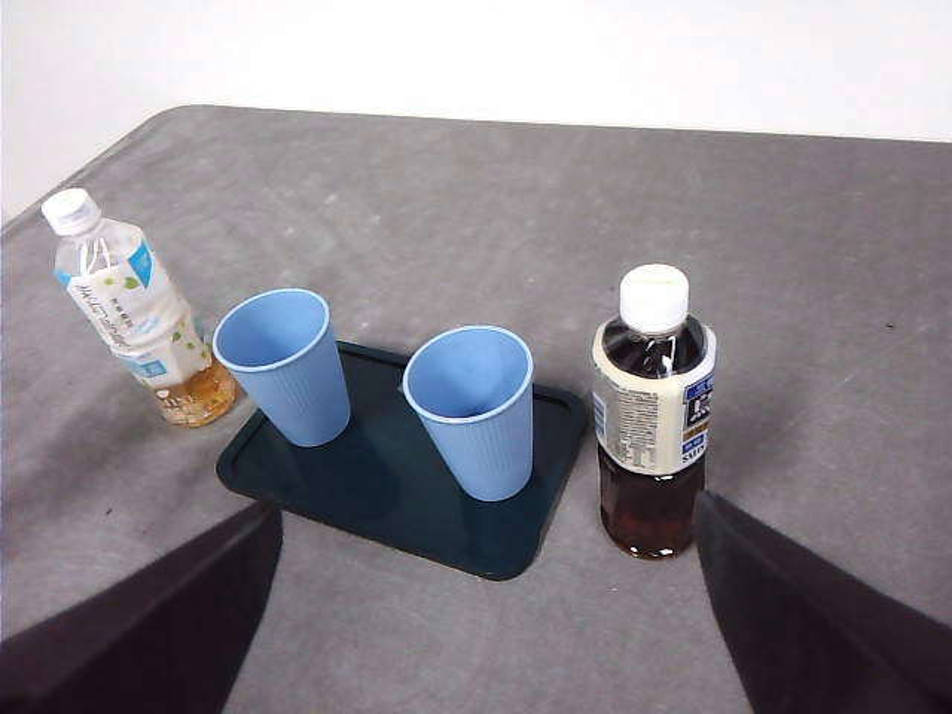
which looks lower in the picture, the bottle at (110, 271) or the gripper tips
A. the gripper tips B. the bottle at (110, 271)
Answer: A
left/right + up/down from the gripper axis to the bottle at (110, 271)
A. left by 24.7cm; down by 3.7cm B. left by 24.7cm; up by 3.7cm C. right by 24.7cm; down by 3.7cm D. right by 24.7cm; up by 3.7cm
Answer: A
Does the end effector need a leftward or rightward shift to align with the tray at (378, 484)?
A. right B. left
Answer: B
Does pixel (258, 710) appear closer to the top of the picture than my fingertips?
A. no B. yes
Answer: A
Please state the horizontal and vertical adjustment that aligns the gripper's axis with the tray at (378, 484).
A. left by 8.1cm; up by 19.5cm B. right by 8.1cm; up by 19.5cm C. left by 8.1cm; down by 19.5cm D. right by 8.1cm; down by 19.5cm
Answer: C
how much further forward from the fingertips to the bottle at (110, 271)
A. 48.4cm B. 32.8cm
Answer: B
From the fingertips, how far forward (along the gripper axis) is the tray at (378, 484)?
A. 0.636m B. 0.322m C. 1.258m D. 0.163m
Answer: B
